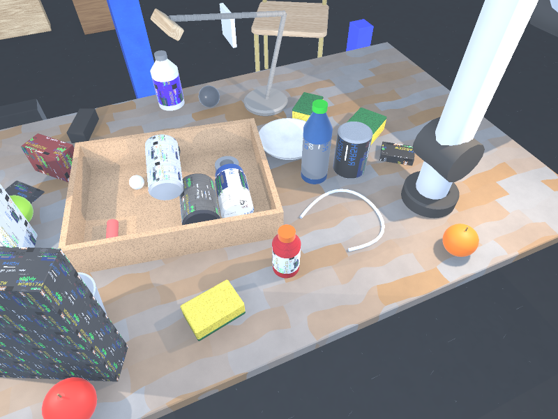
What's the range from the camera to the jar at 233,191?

Approximately 79.7cm.

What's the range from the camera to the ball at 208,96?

Approximately 106.2cm.

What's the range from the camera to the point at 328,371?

Approximately 149.7cm.

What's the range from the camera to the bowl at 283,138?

Approximately 100.9cm.

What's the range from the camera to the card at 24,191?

Approximately 89.3cm.

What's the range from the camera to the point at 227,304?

Approximately 67.5cm.

